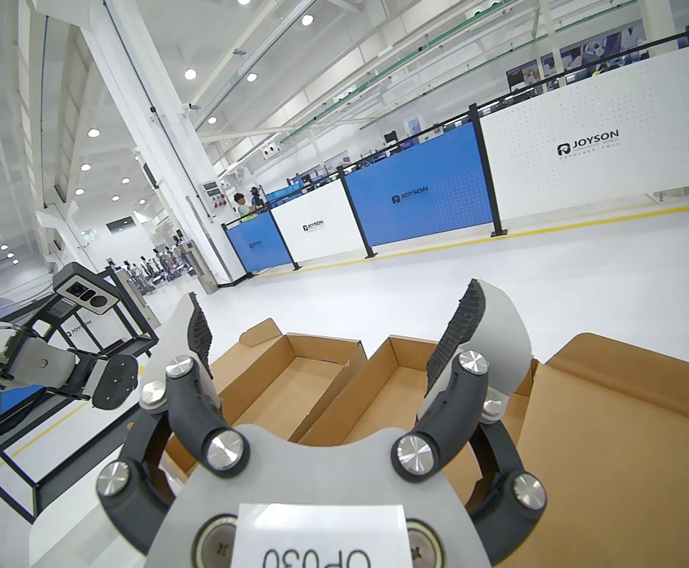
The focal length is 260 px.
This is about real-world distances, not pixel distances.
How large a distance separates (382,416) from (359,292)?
6.843 feet

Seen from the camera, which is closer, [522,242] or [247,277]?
[522,242]

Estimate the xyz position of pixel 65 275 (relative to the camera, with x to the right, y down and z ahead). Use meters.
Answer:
(-0.294, -0.008, 0.300)

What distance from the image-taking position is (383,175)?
105.66 inches

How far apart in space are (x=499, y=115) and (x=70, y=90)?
5.422 m

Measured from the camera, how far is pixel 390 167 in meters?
2.606

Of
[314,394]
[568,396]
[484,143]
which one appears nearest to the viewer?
[568,396]

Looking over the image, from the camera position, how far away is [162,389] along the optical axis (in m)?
0.083

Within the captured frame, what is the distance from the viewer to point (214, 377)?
2.173 feet

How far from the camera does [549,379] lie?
27.7 cm

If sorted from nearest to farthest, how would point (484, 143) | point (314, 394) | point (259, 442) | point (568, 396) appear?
point (259, 442), point (568, 396), point (314, 394), point (484, 143)

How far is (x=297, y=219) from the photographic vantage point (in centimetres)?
352.1

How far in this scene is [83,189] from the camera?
505.9cm

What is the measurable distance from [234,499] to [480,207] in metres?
2.885

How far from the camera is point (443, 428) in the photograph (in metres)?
0.063

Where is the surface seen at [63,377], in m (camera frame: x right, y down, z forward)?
(-0.267, 0.099, 0.269)

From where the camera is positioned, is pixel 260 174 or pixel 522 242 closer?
pixel 522 242

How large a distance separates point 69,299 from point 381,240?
2973 millimetres

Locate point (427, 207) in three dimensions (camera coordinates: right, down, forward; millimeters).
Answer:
(1082, -765, 2627)

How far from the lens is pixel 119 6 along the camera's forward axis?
261.3 cm

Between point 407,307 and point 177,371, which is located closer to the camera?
point 177,371

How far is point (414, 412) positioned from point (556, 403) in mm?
178

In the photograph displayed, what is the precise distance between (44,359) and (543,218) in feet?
9.963
